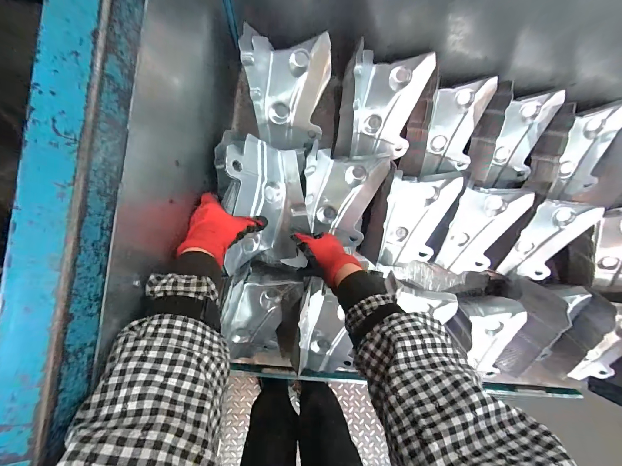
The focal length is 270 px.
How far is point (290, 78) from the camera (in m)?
0.451
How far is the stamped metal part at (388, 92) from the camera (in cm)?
50.4
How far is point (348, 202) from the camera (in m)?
0.460
